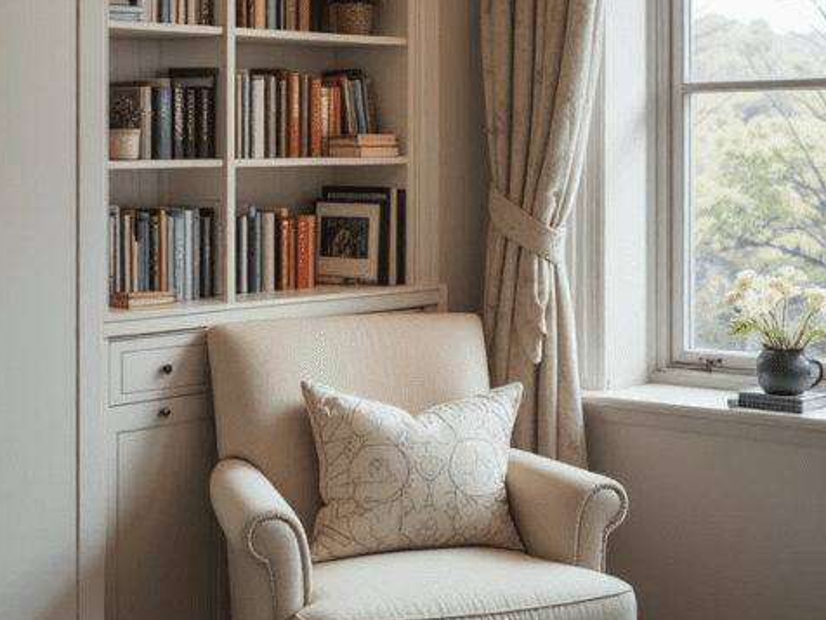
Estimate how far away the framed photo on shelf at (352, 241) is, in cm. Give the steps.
Edges: (349, 201), (349, 281)
Real span ≈ 21.1 cm
Apparent span = 281 − 201 = 80 px
Focal length ≈ 1510 px
Depth = focal length × real span / apparent span = 1510 × 21.1 / 80 = 398.3 cm
